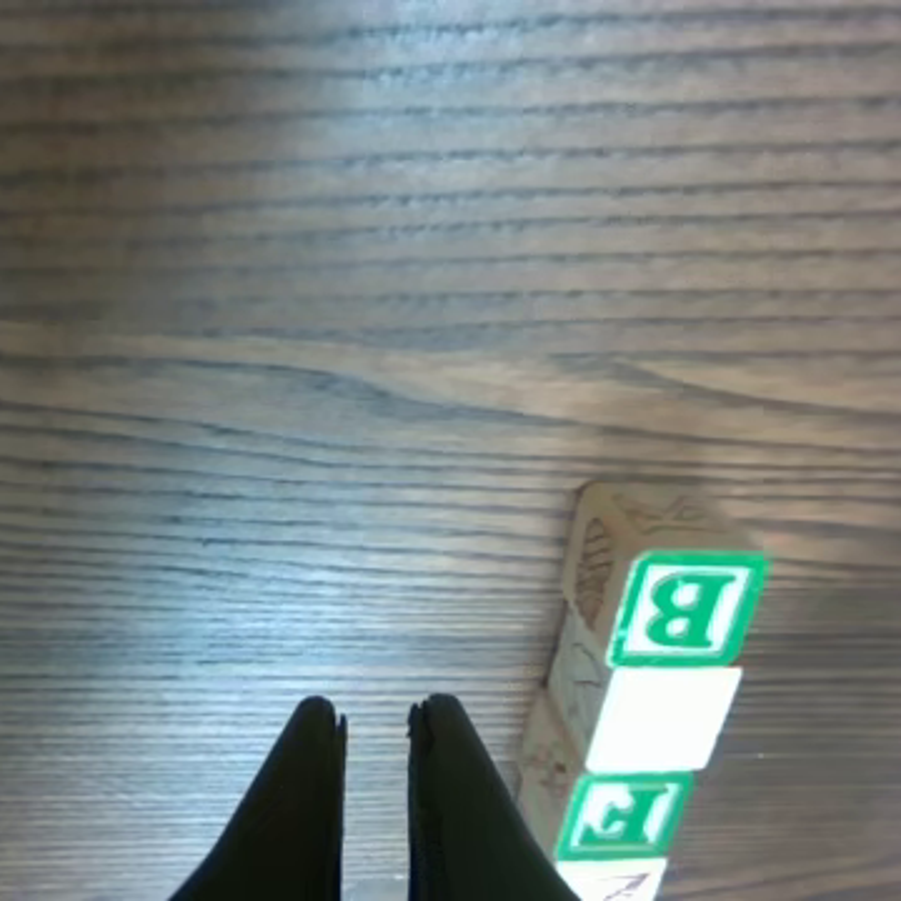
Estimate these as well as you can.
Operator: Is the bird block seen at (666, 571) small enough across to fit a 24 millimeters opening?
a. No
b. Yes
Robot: a
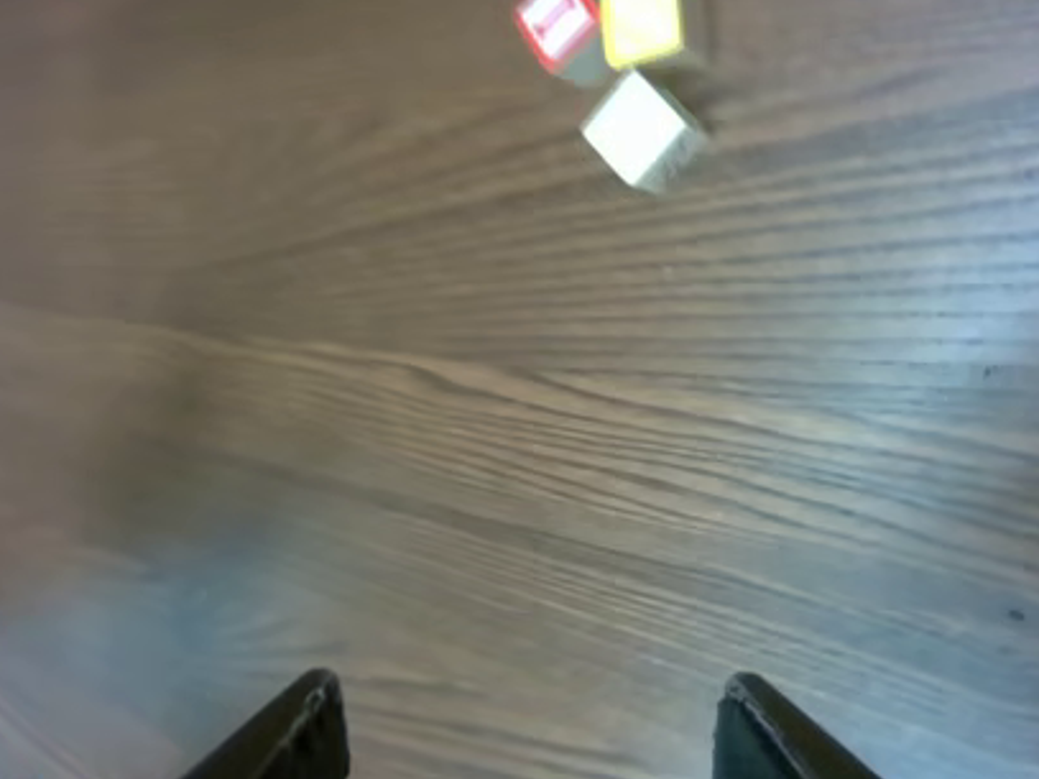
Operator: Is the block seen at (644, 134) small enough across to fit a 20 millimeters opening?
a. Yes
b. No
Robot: b
